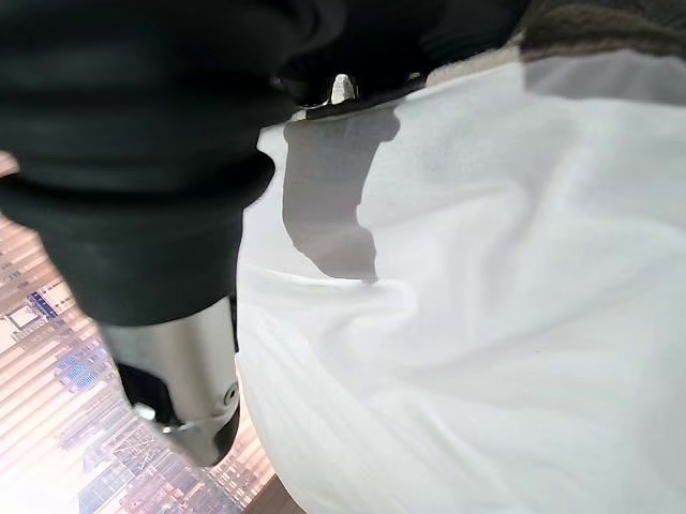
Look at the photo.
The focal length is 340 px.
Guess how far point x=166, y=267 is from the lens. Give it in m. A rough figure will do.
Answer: 0.08 metres from the camera.
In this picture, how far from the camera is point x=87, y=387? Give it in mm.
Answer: It's 764 millimetres away.
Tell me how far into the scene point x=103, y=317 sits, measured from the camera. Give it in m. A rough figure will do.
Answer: It's 0.08 metres away.
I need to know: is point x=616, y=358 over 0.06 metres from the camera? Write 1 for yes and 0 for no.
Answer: 1
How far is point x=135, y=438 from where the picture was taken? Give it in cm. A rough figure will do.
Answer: Estimated at 83 centimetres.
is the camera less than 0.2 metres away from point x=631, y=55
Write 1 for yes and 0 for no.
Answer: 1
